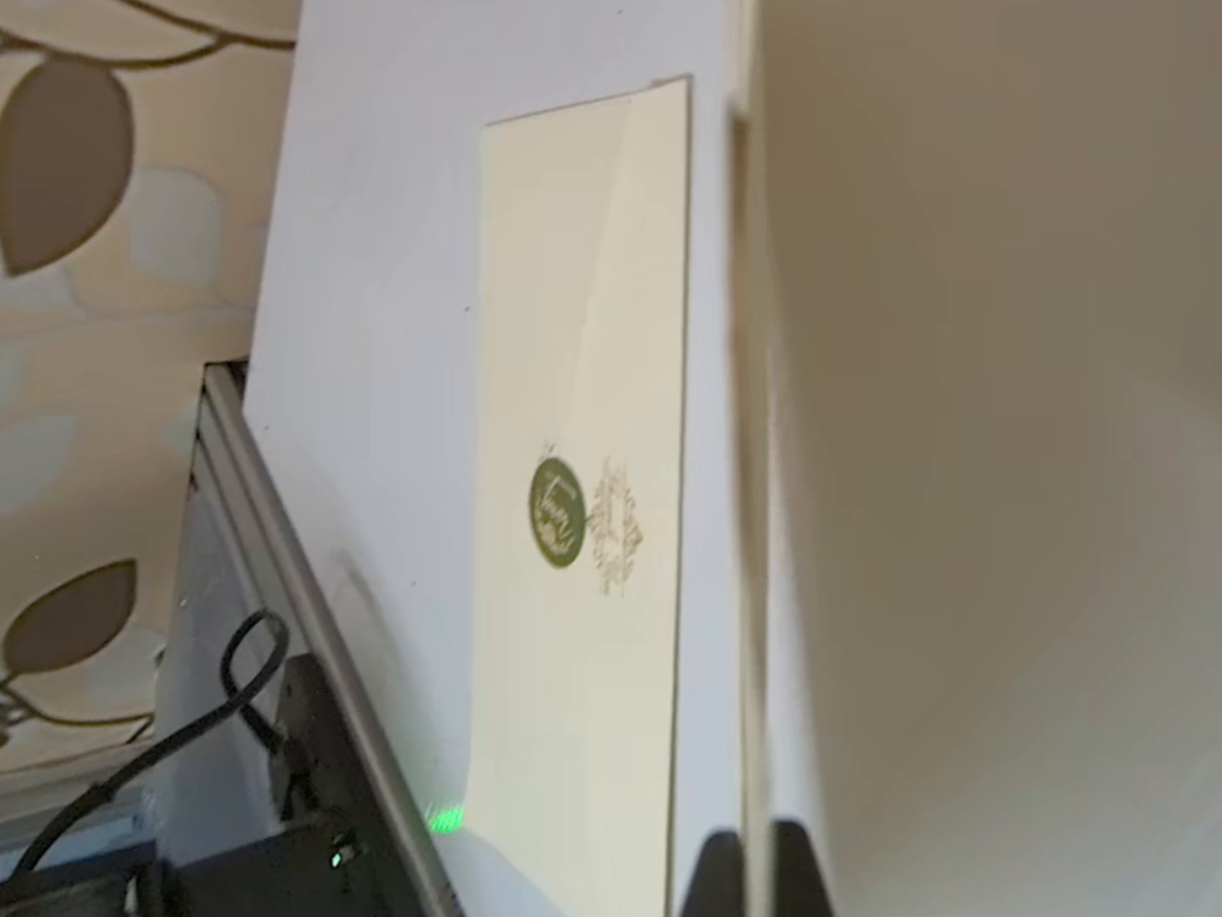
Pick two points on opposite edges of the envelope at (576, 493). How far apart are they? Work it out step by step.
Real span: about 22.2 cm
Edges: (566, 915), (586, 104)
Apparent span = sqrt((586 - 566)^2 + (915 - 104)^2) = 811 px
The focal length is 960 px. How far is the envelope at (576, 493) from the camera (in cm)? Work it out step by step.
Depth = focal length * real span / apparent span = 960 * 22.2 / 811 = 26.3 cm
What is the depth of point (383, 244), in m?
0.386
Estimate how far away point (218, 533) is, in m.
0.552
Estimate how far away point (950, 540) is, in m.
0.182
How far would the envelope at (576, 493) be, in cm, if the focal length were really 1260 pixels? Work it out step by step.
Depth = focal length * real span / apparent span = 1260 * 22.2 / 811 = 34.5 cm
